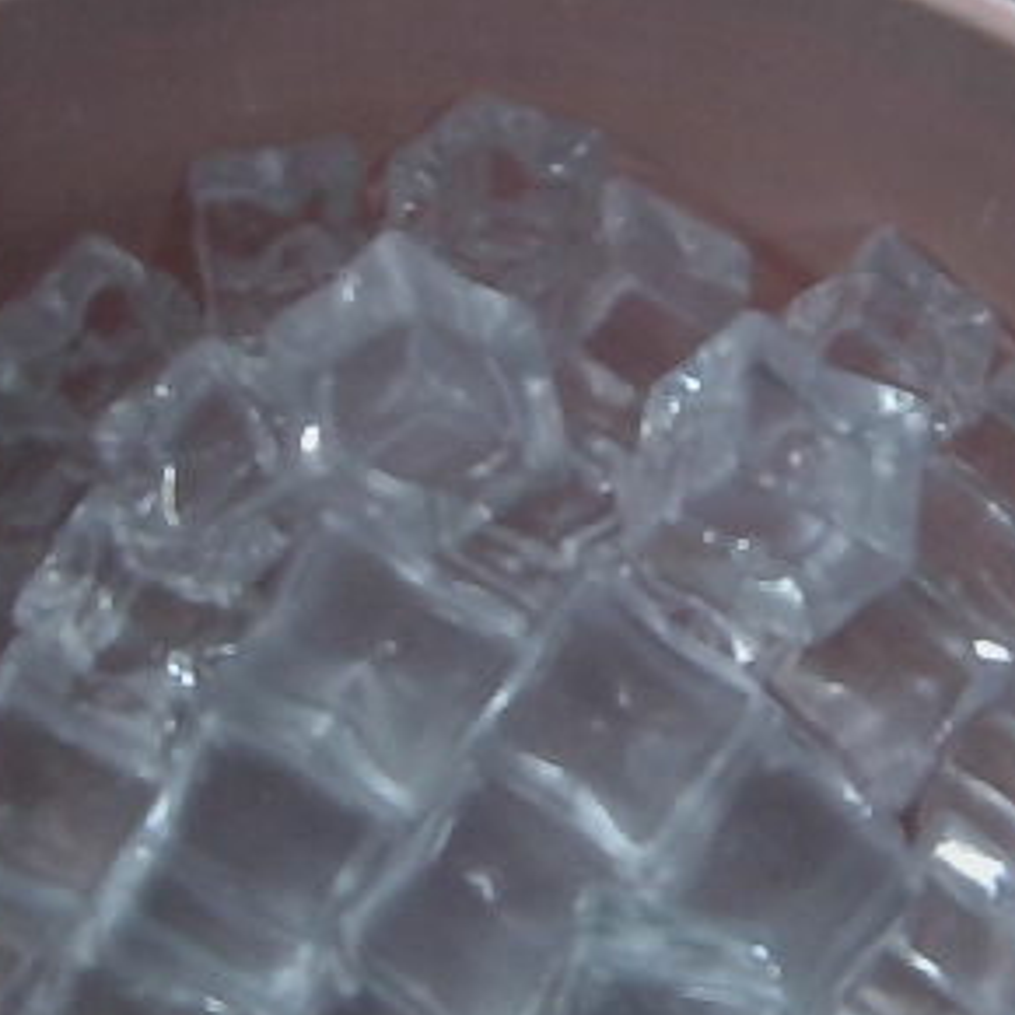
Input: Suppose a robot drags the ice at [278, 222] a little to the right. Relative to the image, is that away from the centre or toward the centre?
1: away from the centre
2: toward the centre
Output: 2: toward the centre
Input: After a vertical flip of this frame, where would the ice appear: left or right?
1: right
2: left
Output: 2: left
